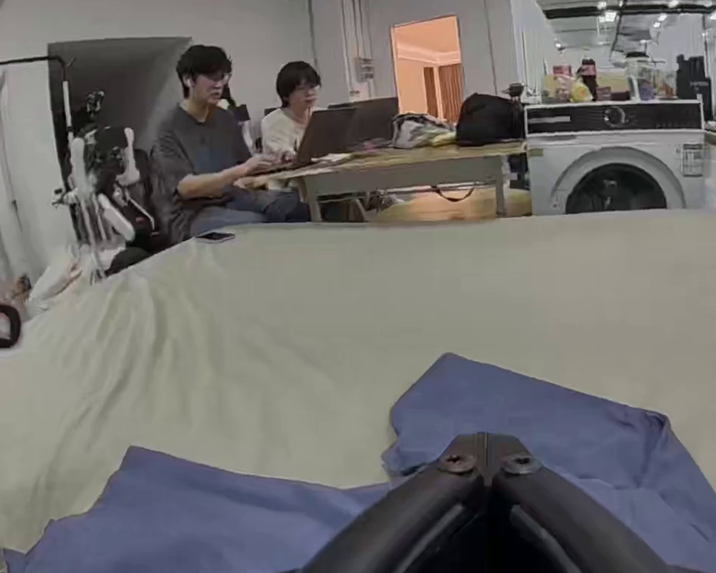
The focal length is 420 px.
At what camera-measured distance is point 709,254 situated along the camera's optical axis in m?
0.552

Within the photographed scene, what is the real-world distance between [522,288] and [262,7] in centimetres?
643.0

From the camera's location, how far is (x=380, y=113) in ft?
5.375

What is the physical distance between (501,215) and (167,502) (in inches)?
52.66

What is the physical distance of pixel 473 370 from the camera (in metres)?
0.436

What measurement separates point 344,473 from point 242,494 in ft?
0.308

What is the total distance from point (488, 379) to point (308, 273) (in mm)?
539

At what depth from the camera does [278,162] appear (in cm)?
154.7

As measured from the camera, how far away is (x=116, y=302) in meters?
0.937

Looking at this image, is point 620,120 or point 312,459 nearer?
point 312,459

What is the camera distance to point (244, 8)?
5.095m

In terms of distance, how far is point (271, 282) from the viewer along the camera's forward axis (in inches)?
34.15

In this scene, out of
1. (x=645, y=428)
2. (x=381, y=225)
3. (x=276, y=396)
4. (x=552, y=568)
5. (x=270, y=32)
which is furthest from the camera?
(x=270, y=32)

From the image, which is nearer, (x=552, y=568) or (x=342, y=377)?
(x=552, y=568)

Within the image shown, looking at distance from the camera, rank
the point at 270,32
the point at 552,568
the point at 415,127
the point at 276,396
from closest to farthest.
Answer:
the point at 552,568
the point at 276,396
the point at 415,127
the point at 270,32

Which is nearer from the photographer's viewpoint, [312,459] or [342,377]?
[312,459]

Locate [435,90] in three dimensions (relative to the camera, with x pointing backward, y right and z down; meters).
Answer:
(-5.929, 1.066, -3.006)

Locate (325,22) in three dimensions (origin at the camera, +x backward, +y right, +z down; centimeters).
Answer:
(-565.5, -73.2, -392.5)

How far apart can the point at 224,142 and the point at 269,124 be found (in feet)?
0.825

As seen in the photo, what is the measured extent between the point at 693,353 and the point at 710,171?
41.78 inches

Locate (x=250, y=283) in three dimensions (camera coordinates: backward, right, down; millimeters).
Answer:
(-883, -227, -4)

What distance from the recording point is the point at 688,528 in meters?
0.189

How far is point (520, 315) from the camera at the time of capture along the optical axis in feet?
1.760
